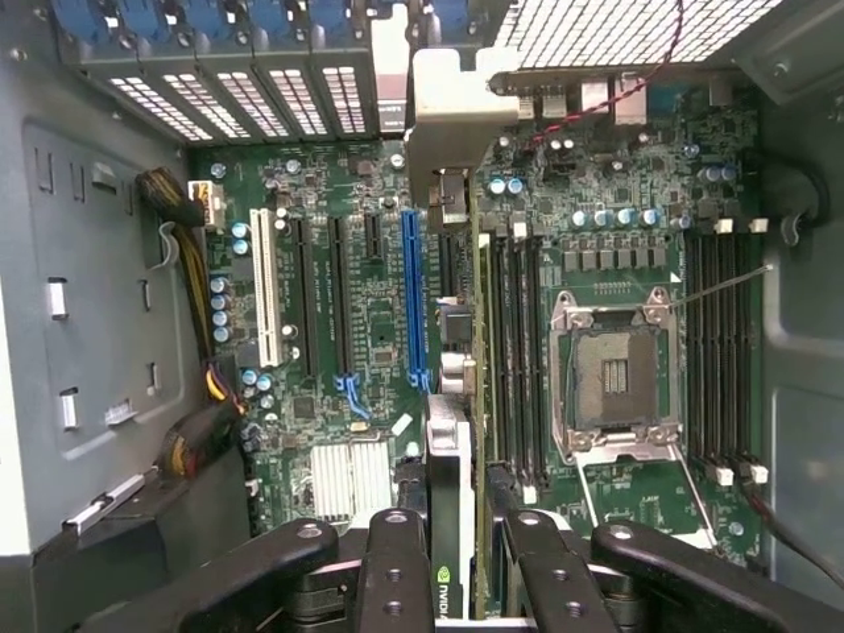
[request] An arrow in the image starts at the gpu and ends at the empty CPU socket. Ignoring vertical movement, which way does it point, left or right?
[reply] right
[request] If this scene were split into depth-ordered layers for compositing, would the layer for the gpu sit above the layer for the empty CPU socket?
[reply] yes
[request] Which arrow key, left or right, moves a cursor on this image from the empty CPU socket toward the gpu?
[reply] left
